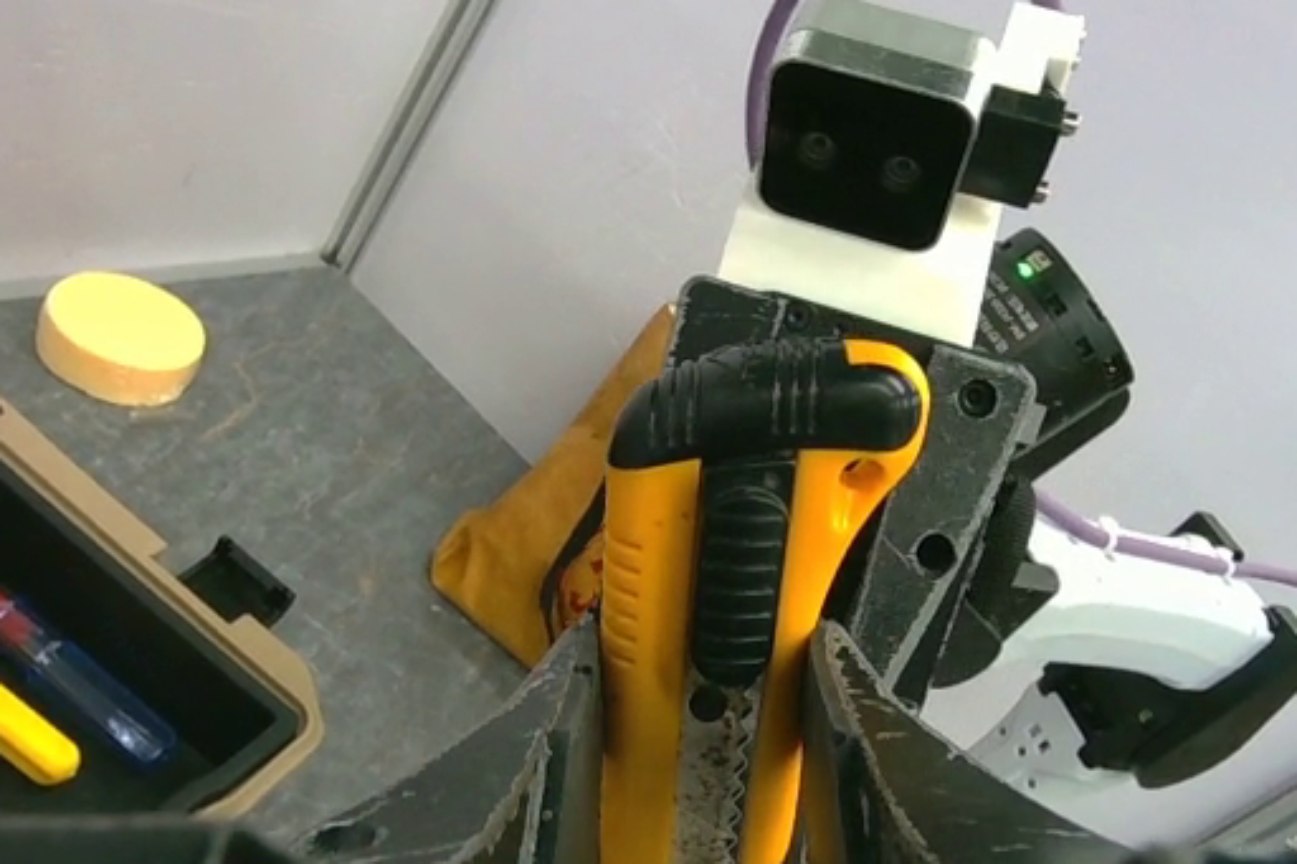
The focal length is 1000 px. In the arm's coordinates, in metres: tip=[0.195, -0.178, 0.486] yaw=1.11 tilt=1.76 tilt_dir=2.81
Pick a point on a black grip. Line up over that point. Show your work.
Black grip: pixel (743, 578)
Where the gripper would land: (705, 640)
Gap right in the image ≈ -0.009 m, after correcting for the viewing angle (in raw pixels, the point is right of the landing spot)
Gap up in the image ≈ -0.015 m, after correcting for the viewing angle (in raw pixels, the point is above the landing spot)
Image right, in the arm's axes = (cos(yaw), sin(yaw)) = (cos(1.11), sin(1.11)) = (0.445, 0.896)
Image up, in the arm's axes = (-sin(yaw), cos(yaw)) = (-0.896, 0.445)
Move = gap right * image right + gap up * image up = -0.009 * (0.445, 0.896) + (-0.015) * (-0.896, 0.445) = (0.009, -0.015) m
New position = tip + move = (0.195, -0.178) + (0.009, -0.015) = (0.204, -0.193) m
Length of the move = sqrt(0.009^2 + (-0.015)^2) = 0.017 m
Lined up already (within 0.02 m)? 0.017 < 0.02, so yes
